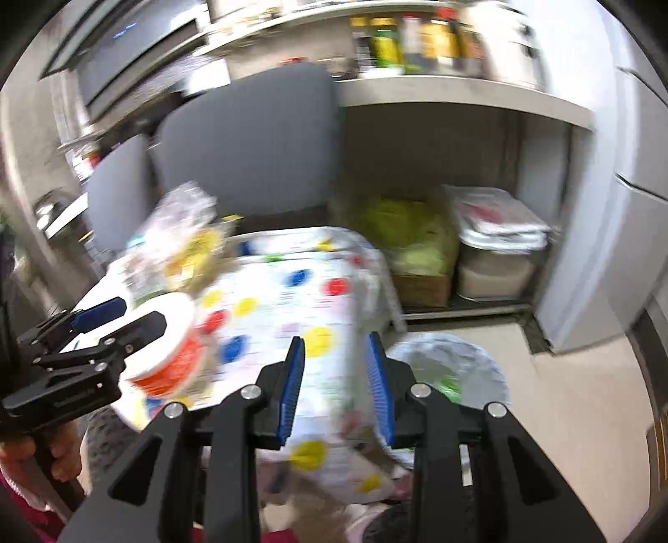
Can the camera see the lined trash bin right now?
yes
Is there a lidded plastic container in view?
yes
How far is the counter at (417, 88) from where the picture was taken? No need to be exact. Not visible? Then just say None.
The camera's distance to the counter at (417, 88) comes out to 348 mm.
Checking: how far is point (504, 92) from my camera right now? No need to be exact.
In this image, the depth of point (504, 92) is roughly 307 mm.
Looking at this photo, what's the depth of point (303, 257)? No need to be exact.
The distance between the lens and point (303, 257) is 460 mm.
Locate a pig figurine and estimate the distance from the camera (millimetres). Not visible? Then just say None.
None
